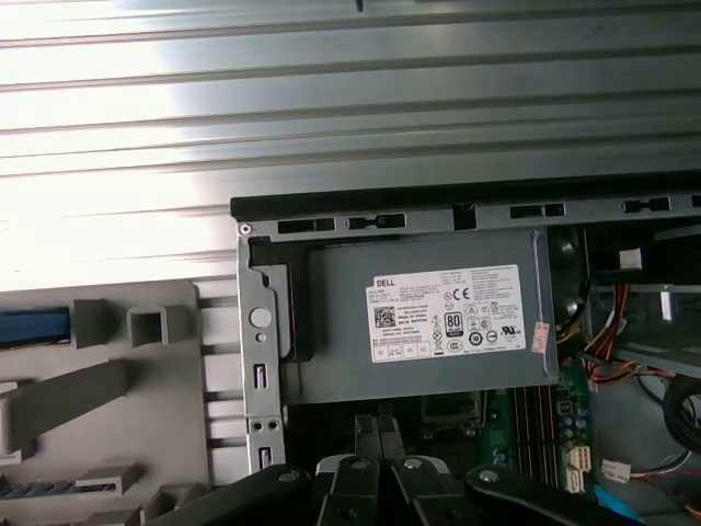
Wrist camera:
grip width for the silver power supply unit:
9 cm
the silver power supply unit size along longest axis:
15 cm
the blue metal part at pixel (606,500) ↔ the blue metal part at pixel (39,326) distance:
43 cm
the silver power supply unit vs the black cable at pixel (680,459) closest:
The silver power supply unit
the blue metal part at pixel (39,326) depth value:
30 cm
